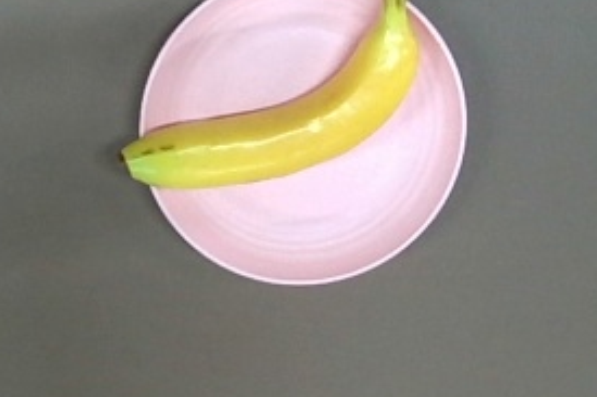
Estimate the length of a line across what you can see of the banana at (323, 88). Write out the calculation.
Physical span: about 15.9 cm
Endpoints: (179, 188), (410, 30)
Span in the image = sqrt((410 - 179)^2 + (188 - 30)^2) = 280 px
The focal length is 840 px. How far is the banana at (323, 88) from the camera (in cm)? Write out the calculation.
Distance from the camera = focal length * physical span / span in the image = 840 * 15.9 / 280 = 47.7 cm
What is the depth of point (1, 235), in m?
0.563
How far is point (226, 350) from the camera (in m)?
0.580
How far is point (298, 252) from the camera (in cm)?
54.3
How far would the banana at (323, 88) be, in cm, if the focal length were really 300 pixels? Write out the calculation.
Distance from the camera = focal length * physical span / span in the image = 300 * 15.9 / 280 = 17.0 cm
